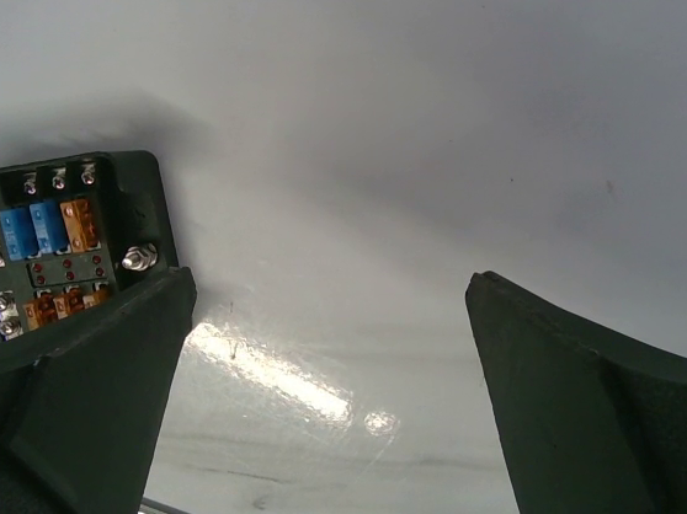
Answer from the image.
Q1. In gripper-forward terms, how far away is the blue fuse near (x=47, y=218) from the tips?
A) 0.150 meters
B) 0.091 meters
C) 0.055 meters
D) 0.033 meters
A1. D) 0.033 meters

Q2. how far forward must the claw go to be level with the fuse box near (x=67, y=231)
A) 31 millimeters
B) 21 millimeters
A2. A) 31 millimeters

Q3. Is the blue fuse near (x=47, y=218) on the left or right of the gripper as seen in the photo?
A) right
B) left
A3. B) left

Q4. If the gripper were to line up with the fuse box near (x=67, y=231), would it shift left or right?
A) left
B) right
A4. A) left

